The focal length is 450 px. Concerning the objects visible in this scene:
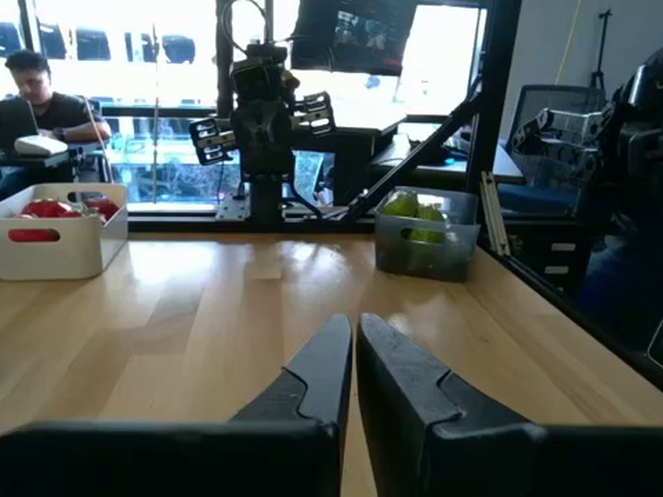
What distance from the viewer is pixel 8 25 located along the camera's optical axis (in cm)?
299.3

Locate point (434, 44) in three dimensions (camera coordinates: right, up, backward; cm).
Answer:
(79.0, 157.1, -347.6)

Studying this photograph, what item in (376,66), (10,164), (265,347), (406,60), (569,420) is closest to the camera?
(569,420)

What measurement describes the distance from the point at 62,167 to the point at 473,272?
2.101 m

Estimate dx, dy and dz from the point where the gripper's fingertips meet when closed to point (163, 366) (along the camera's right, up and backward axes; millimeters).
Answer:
(-158, -86, -286)

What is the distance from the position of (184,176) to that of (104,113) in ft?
2.441

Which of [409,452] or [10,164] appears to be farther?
[10,164]

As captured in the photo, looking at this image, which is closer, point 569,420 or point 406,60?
point 569,420

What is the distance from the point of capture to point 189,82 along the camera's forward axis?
3.311 m

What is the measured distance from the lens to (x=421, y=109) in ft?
11.860

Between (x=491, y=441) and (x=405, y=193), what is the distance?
26.07 inches

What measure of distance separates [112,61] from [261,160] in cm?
313.4

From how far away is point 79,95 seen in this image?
2630mm

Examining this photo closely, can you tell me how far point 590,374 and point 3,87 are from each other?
3931 millimetres

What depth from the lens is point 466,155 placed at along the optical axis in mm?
844

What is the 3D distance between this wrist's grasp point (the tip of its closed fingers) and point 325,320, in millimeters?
388

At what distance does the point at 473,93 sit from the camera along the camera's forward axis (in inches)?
29.04

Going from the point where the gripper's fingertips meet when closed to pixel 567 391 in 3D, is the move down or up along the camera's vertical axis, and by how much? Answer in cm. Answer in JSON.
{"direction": "down", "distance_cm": 10.5}

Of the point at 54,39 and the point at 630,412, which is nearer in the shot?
the point at 630,412

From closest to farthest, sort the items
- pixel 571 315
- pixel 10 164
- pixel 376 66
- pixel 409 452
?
1. pixel 409 452
2. pixel 571 315
3. pixel 376 66
4. pixel 10 164

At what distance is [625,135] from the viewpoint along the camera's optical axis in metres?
0.618

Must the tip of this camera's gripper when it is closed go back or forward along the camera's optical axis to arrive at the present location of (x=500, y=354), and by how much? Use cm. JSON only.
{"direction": "forward", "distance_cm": 33.8}

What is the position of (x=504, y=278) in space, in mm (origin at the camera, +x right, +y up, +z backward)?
(246, -42, -643)

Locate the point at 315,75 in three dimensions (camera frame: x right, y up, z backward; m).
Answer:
(-0.042, 0.445, -1.149)

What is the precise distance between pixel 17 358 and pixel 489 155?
725mm

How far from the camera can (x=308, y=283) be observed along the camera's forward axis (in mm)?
583

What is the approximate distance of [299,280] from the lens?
1.939ft
